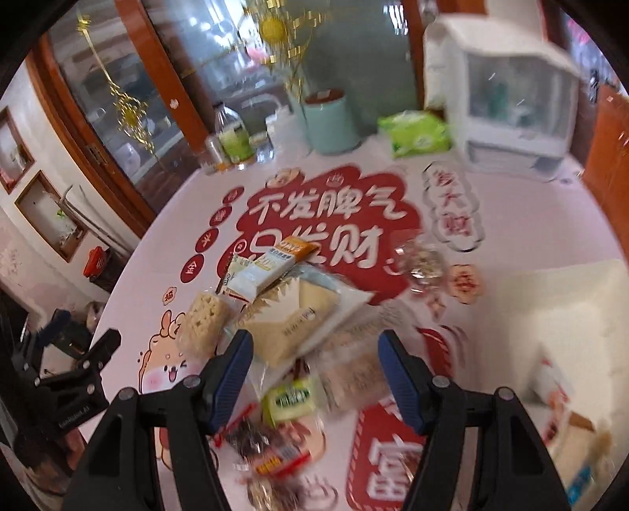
Query: What's the as-the-crow-flies distance from the spot at pixel 181,192 to the spot at pixel 486,164 in cm?
Result: Approximately 79.9 centimeters.
Query: In this picture, how far from the camera is the spot at pixel 419,453 in cm?
Result: Approximately 16.5 centimeters.
Query: Estimate how far from the lens the spot at pixel 421,272 is. I need it in cm.
Result: Approximately 25.3 centimeters.
Query: Determine whether the spot at pixel 239,236 or the spot at pixel 194,402 is closer to the camera.
Result: The spot at pixel 194,402.
Query: Could you estimate how far the spot at pixel 486,164 is from the camera in cm?
Result: Approximately 33.5 centimeters.
Query: Can you tell if the spot at pixel 181,192 is more than 50 centimeters away from the camera? (yes/no)
Result: Yes.
Query: Estimate how far from the lens the spot at pixel 358,473 is. I need it in cm.
Result: Approximately 16.9 centimeters.
